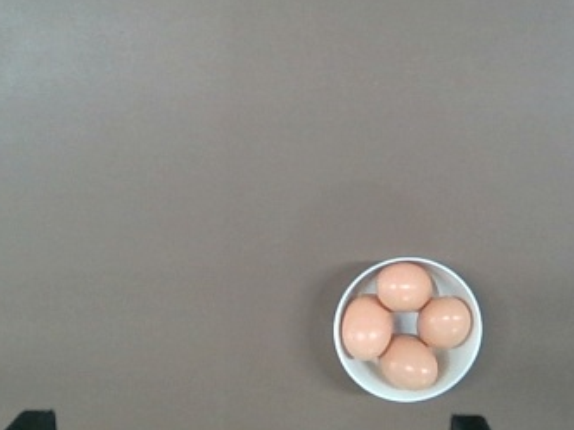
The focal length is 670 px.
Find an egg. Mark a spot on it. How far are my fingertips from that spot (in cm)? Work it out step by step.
Where the fingertips would meet: pixel (259, 429), depth ≈ 16.4 cm
Egg: pixel (365, 322), depth ≈ 53.8 cm
Ahead = object depth - fingertip depth = 53.8 - 16.4 = 37.4 cm
Right of the fingertips ≈ 6.1 cm
Down from the fingertips ≈ 5.0 cm
Total distance = sqrt(ahead^2 + right^2 + down^2) = sqrt(37.4^2 + 6.1^2 + 5.0^2) = 38.2 cm
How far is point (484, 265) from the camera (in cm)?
57.9
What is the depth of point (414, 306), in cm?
54.3
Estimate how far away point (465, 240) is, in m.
0.578
